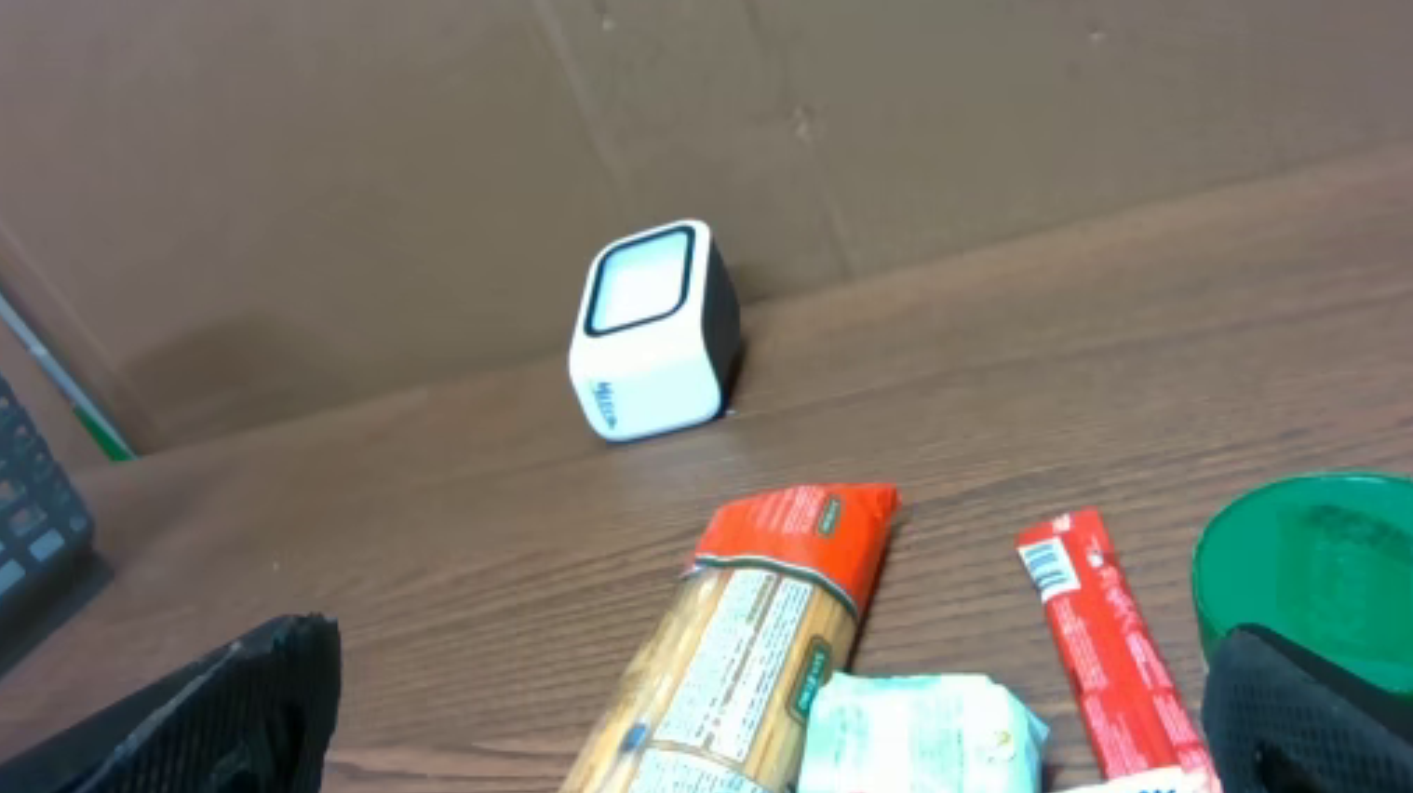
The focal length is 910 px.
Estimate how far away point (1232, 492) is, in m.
0.339
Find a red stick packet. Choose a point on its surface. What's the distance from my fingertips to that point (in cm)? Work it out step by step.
Where the fingertips would meet: pixel (774, 666), depth: about 9.5 cm
Red stick packet: pixel (1135, 716), depth: about 26.6 cm
Ahead = object depth - fingertip depth = 26.6 - 9.5 = 17.1 cm
Right of the fingertips: about 10.6 cm
Down from the fingertips: about 7.8 cm
Total distance = sqrt(ahead^2 + right^2 + down^2) = sqrt(17.1^2 + 10.6^2 + 7.8^2) = 21.6 cm
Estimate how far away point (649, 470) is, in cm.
51.8
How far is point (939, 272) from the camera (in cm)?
61.0
